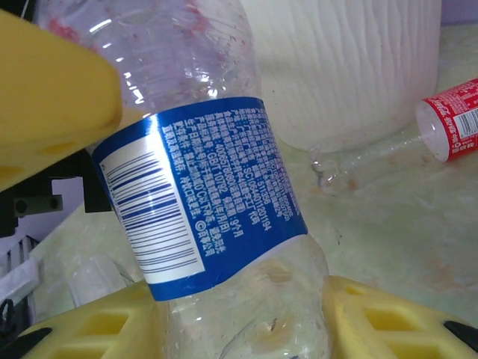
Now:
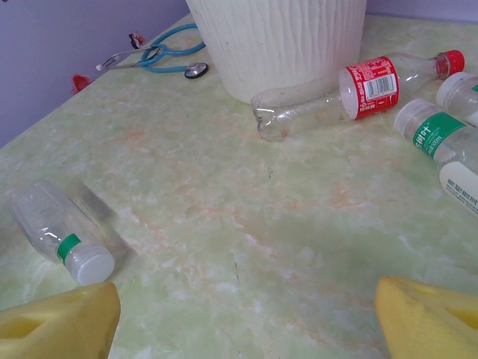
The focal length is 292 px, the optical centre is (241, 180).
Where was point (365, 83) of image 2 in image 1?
[456, 118]
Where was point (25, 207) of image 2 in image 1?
[79, 285]
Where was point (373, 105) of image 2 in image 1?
[471, 144]
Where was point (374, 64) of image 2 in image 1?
[466, 92]
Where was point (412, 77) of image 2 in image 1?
out of view
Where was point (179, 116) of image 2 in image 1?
hidden
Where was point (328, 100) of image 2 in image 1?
[406, 143]
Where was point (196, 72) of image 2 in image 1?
hidden
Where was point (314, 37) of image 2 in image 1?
[377, 70]
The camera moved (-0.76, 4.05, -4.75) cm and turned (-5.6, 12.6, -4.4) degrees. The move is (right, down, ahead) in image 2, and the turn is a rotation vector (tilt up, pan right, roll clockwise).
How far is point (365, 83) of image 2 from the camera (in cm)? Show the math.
Same point in image 1: (456, 118)
Lens distortion: small
With the camera's turn undone = (456, 118) rotated by (5.6, -12.6, 4.4) degrees = (377, 110)
Parallax in y = 110 - 83 = 27 px
Pixels from centre = 110 - 180 = -70 px
Depth = (focal length * move down - pixels from centre * move ahead) / parallax = (292 * 4.05 - (-70) * (-4.75)) / 27 = (1182.6 - 332.5) / 27 = 850.1 / 27 = 31.5 cm
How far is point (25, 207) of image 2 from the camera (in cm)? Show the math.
Same point in image 1: (79, 285)
Lens distortion: small
With the camera's turn undone = (79, 285) rotated by (5.6, -12.6, 4.4) degrees = (-19, 251)
Parallax in x = -19 - 25 = -44 px
Pixels from centre = -19 - 241 = -260 px
Depth = (focal length * move right - pixels from centre * move ahead) / parallax = (292 * (-0.76) - (-260) * (-4.75)) / (-44) = (-221.92 - 1235) / (-44) = -1456.92 / (-44) = 33.1 cm
